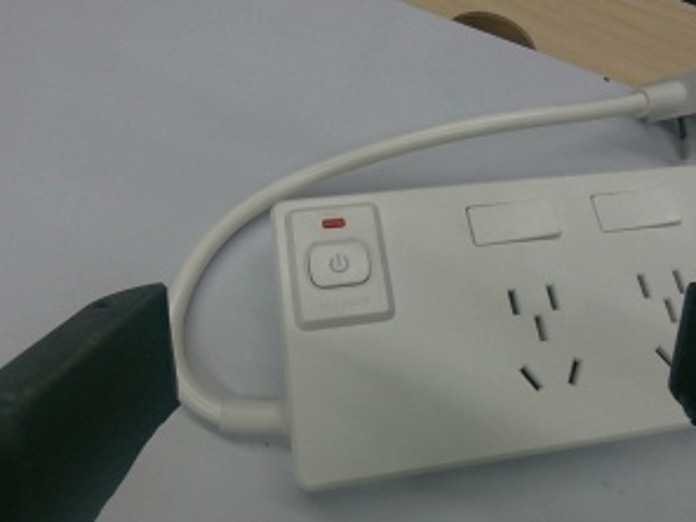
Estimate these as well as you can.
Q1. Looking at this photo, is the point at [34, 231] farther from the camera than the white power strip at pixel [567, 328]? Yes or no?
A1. yes

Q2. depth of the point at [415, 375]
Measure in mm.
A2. 145 millimetres

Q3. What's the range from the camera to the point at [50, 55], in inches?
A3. 8 inches

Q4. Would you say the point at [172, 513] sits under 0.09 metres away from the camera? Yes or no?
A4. no

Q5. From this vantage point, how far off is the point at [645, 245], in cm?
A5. 16 centimetres

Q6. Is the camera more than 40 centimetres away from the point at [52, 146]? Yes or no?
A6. no

